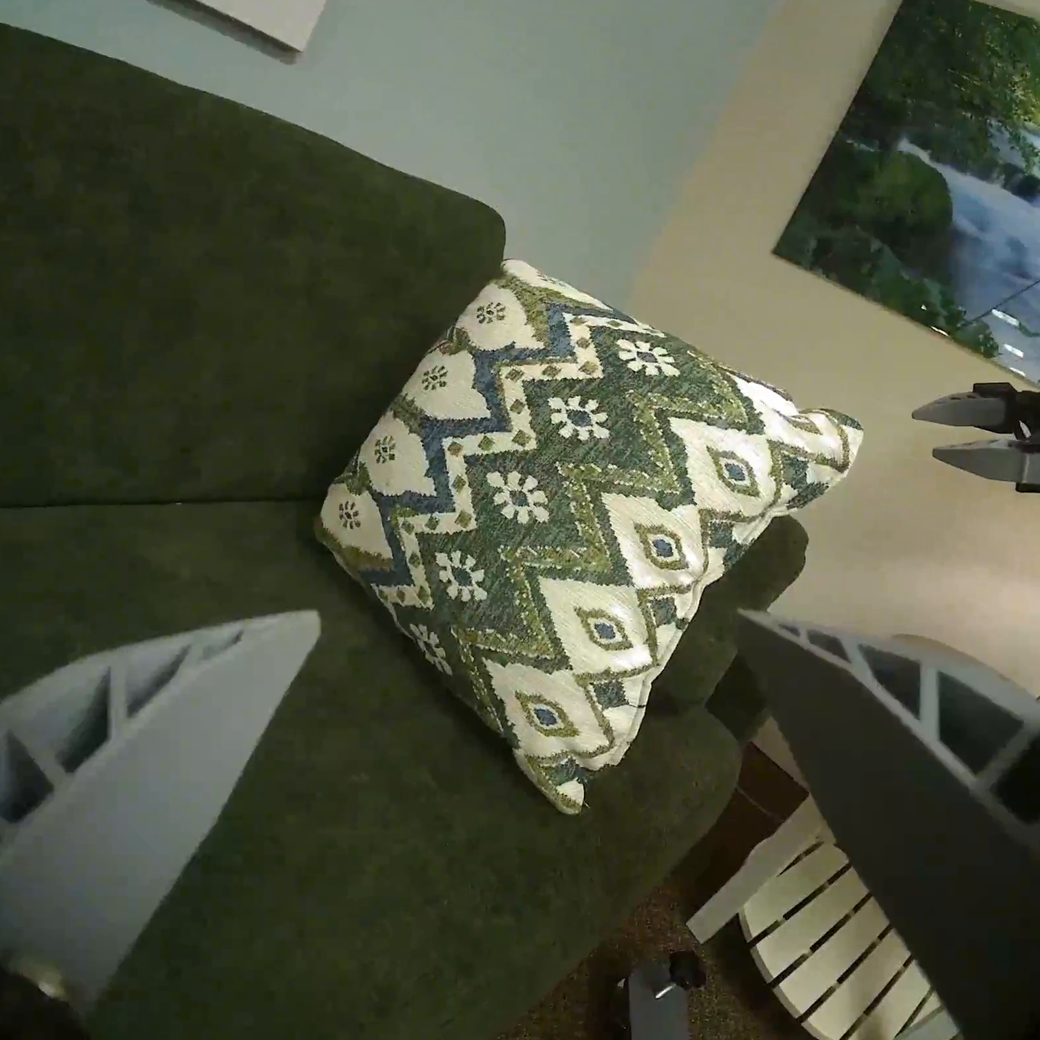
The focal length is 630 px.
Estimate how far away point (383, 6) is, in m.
0.98
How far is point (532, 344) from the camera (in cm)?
58.3
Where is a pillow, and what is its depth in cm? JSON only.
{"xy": [569, 470], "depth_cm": 53.3}
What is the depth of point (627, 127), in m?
1.52
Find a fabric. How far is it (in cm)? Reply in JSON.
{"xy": [22, 267], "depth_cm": 49.9}
